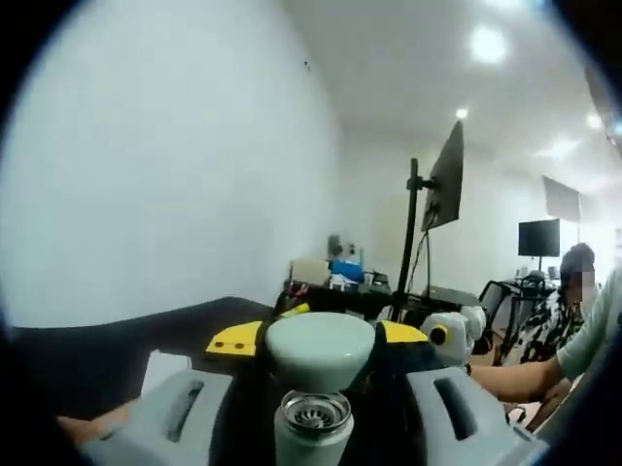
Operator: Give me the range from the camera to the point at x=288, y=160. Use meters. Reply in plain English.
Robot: In this image, the depth of the point at x=288, y=160 is roughly 1.16m.
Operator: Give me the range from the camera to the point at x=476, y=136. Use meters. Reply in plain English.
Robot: In this image, the depth of the point at x=476, y=136 is roughly 1.72m.
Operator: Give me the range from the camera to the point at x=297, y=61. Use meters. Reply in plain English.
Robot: In this image, the depth of the point at x=297, y=61 is roughly 1.04m.
